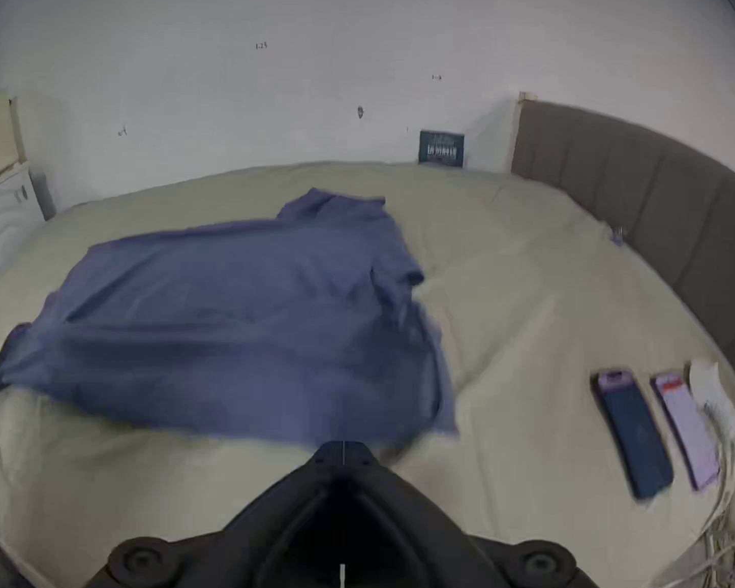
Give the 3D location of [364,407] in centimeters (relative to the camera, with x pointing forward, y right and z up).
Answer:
(22.1, -0.2, -9.1)

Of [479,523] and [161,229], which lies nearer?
[479,523]

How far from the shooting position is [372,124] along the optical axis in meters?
0.951

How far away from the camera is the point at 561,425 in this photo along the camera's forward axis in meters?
0.208

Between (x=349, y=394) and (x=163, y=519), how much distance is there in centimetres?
18.4

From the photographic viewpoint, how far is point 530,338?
0.941ft

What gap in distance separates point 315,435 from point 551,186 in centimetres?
91.4

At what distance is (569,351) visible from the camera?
0.896 ft

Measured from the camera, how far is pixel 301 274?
349 mm

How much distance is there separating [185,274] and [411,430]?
350 mm

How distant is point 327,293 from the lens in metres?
0.324

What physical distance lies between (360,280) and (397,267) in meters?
0.052

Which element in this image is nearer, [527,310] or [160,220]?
[527,310]

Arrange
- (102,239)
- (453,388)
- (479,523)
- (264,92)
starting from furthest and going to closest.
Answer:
(264,92) > (102,239) > (453,388) > (479,523)

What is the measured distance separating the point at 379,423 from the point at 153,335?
25.8cm

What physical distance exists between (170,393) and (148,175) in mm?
1182

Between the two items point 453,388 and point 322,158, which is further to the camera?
point 322,158

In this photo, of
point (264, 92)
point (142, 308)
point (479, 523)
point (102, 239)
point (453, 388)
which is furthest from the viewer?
point (264, 92)

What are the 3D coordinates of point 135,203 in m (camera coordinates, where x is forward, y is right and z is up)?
(0.724, -0.757, 0.324)

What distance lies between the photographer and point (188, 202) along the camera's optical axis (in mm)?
644

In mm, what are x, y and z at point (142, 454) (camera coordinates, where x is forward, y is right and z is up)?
(164, -185, -129)

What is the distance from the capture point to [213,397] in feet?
0.703

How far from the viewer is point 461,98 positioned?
0.900 m
